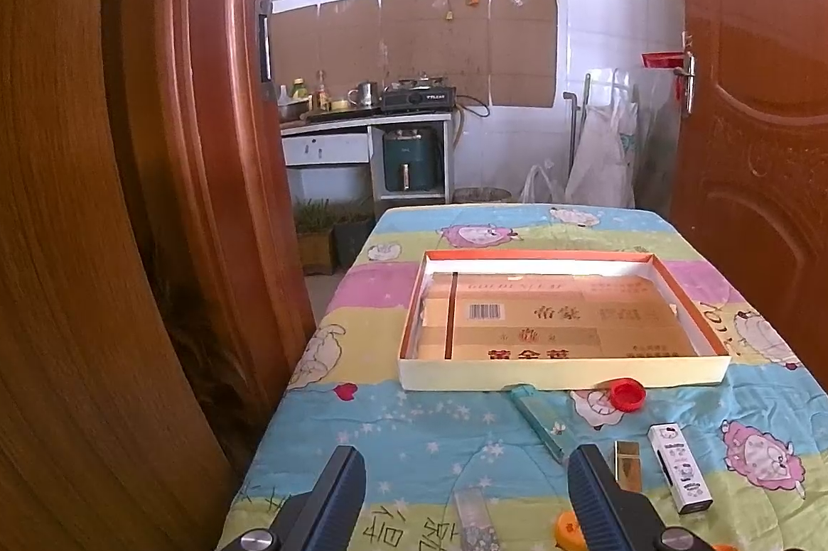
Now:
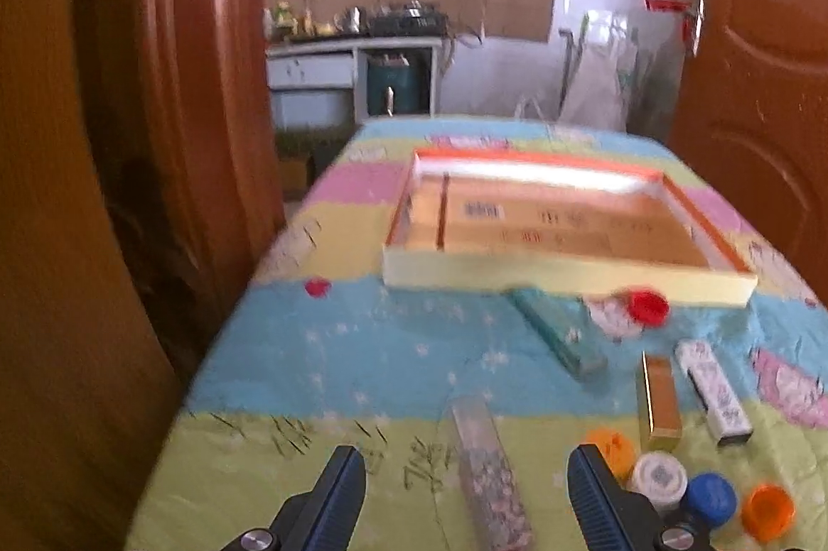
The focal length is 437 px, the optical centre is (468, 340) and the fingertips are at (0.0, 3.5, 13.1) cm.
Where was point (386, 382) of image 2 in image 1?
[404, 474]
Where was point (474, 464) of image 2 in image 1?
[470, 539]
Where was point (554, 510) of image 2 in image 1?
out of view
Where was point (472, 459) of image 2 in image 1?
[468, 534]
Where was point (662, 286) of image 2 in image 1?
[639, 376]
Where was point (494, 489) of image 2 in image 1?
out of view
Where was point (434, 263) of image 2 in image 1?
[443, 369]
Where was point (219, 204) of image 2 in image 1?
[256, 314]
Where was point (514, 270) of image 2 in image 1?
[511, 371]
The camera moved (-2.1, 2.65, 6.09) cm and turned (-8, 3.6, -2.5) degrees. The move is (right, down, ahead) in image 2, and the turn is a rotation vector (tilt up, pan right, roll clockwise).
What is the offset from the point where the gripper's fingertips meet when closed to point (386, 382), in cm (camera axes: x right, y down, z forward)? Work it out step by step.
In image 1: (404, 474)
Lens distortion: too large to triangulate
Estimated depth ≈ 24.1 cm
Right of the camera = (x − centre x) × depth ÷ focal length = (386 − 468) × 24.1 ÷ 437 = -4.5 cm
Down from the camera = (y − centre y) × depth ÷ focal length = (382 − 340) × 24.1 ÷ 437 = 2.3 cm
Offset = (right, down, depth) − fingertips = (-4.5, 2.3, 24.1) − (0.0, 3.5, 13.1) = (-4.5, -1.2, 11.0) cm
Between the fingers? no
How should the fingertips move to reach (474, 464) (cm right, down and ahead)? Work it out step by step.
In image 1: (470, 539)
Lens distortion: small
Without the rotation = (470, 539) rotated by (8, -3.6, 2.5) degrees = (436, 469)
Disparity in x = 436 − 474 = -38 px
Pixels from centre = 436 − 468 = -32 px
Depth = (focal length × move right − pixels from centre × move ahead) ÷ disparity = (437 × (-2.1) − (-32) × 6.09) ÷ (-38) = (-917.7 − (-194.88)) ÷ (-38) = -722.82 ÷ (-38) = 19.0 cm
Right of the camera ≈ 0.2 cm
Down from the camera ≈ 5.6 cm
Offset = (right, down, depth) − fingertips = (0.2, 5.6, 19.0) − (0.0, 3.5, 13.1) = (0.2, 2.1, 5.9) cm
Between the fingers? no
